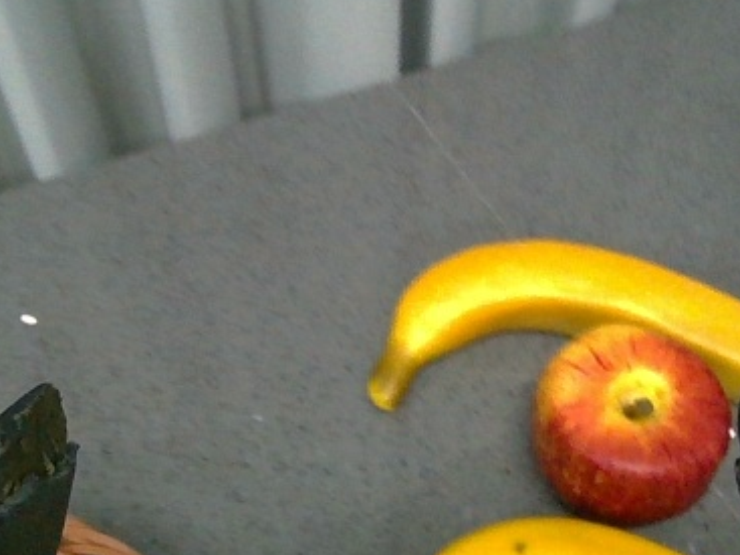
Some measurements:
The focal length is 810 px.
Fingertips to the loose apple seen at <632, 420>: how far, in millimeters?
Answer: 210 mm
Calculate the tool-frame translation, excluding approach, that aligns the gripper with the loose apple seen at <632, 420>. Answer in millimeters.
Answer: right: 102 mm and down: 129 mm
